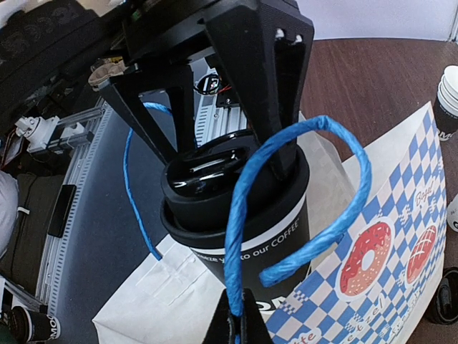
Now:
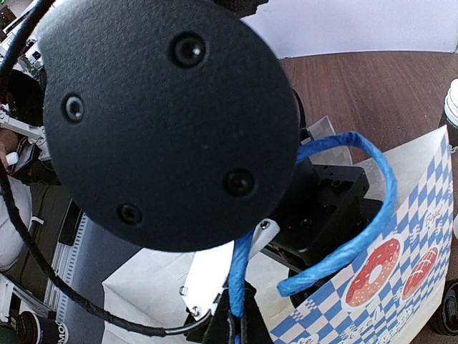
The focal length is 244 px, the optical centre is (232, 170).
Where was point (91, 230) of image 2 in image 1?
[80, 220]
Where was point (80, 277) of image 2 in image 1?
[70, 269]
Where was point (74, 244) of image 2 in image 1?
[63, 236]
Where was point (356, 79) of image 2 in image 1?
[347, 65]
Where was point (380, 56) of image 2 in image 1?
[372, 43]
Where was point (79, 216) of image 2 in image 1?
[68, 206]
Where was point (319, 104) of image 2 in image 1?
[309, 89]
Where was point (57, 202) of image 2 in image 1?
[46, 193]
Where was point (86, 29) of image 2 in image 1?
moved
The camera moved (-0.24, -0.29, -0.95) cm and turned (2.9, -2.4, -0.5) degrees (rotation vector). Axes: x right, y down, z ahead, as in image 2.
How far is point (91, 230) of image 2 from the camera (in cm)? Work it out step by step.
Match in image 1: (80, 220)
Lens distortion: too large to triangulate
Estimated depth ≈ 56.1 cm
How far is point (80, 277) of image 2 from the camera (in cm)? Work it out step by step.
Match in image 1: (70, 269)
Lens distortion: too large to triangulate
Estimated depth ≈ 49.3 cm
